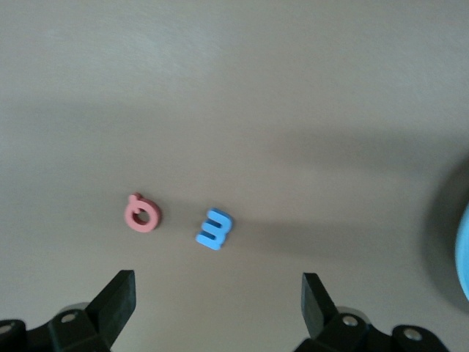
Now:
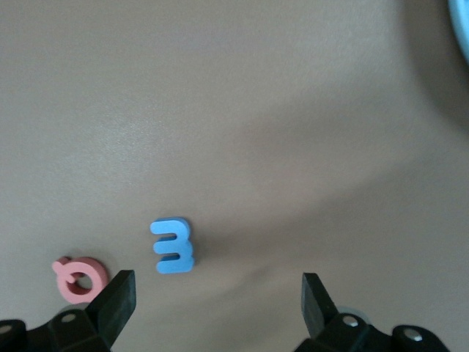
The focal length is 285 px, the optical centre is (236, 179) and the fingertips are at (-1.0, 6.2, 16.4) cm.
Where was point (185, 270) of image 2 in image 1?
[213, 248]
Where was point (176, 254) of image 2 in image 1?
[214, 236]
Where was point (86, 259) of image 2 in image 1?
[152, 204]
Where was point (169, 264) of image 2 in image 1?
[206, 239]
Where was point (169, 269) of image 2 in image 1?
[204, 242]
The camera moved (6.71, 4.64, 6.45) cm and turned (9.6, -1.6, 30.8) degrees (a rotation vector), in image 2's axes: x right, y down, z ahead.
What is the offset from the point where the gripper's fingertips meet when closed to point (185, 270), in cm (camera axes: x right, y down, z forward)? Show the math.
In image 1: (213, 248)
Lens distortion: small
Corrected for the turn = (213, 248) rotated by (-9.6, 1.6, -30.8) degrees = (273, 299)
Parallax in x = 273 - 185 = 88 px
Pixels from centre = 273 - 236 = 37 px
Depth = (focal length × move right - pixels from centre × move ahead) / parallax = (285 × 6.71 - 37 × 6.45) / 88 = (1912.35 - 238.65) / 88 = 1673.7 / 88 = 19.0 cm
Right of the camera ≈ -3.5 cm
Down from the camera ≈ 6.2 cm
Offset = (right, down, depth) - fingertips = (-3.5, 6.2, 19.0) - (-1.0, 6.2, 16.4) = (-2.5, 0.0, 2.6) cm
Would closing now pinch that exact spot? no
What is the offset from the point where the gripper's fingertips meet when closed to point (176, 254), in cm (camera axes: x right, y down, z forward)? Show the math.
In image 1: (214, 236)
Lens distortion: small
Corrected for the turn = (214, 236) rotated by (-9.6, 1.6, -30.8) degrees = (268, 287)
Parallax in x = 268 - 176 = 92 px
Pixels from centre = 268 - 236 = 32 px
Depth = (focal length × move right - pixels from centre × move ahead) / parallax = (285 × 6.71 - 32 × 6.45) / 92 = (1912.35 - 206.4) / 92 = 1705.95 / 92 = 18.5 cm
Right of the camera = (x - centre x) × depth / focal length = (176 - 236) × 18.5 / 285 = -3.9 cm
Down from the camera = (y - centre y) × depth / focal length = (254 - 179) × 18.5 / 285 = 4.9 cm
Offset = (right, down, depth) - fingertips = (-3.9, 4.9, 18.5) - (-1.0, 6.2, 16.4) = (-2.9, -1.3, 2.1) cm
Would closing now pinch that exact spot? no
